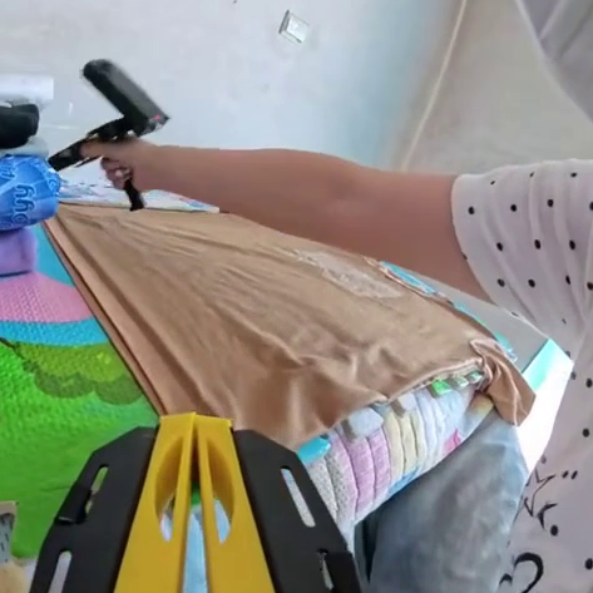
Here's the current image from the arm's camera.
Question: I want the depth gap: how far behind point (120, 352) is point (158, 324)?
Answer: ~52mm.

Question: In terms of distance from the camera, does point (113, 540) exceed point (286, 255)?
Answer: No.

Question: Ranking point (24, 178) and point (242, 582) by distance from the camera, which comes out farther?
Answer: Point (24, 178).

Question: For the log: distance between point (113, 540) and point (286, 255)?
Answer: ~609mm.

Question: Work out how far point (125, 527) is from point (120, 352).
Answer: ~183mm.

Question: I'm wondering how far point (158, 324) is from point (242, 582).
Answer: ~246mm.

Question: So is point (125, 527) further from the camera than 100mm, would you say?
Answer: No.

